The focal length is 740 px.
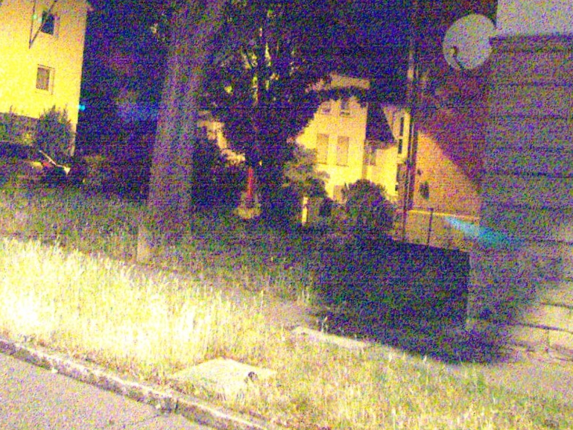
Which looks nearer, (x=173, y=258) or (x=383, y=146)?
(x=173, y=258)

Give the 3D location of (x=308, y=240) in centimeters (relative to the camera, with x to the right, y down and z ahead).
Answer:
(44, 51, 1582)

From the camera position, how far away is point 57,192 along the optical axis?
1561 centimetres

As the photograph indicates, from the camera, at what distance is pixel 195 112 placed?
11956 mm

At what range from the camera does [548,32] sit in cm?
730

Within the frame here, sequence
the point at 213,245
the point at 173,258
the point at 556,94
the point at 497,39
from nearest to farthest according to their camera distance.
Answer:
the point at 556,94 < the point at 497,39 < the point at 173,258 < the point at 213,245

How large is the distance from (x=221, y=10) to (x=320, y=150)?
30.6 m

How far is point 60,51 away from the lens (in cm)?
3570

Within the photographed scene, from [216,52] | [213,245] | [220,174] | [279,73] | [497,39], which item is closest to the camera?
[497,39]

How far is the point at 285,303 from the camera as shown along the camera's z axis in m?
8.32

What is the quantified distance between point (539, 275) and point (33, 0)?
31920 millimetres

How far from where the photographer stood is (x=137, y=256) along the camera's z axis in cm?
1004

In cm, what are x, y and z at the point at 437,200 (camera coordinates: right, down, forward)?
(433, -44, 2179)

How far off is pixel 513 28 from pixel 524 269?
228 cm

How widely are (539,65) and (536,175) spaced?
103cm

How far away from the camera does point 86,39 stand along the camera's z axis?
1470 inches

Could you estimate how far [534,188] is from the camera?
24.1 ft

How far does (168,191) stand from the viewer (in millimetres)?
11921

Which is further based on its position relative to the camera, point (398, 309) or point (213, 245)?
point (213, 245)

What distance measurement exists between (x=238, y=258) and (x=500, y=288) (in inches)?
164

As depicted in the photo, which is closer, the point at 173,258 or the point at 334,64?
the point at 173,258

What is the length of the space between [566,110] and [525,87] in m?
0.43

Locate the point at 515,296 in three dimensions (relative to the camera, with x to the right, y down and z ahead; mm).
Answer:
(2182, 744, 7367)
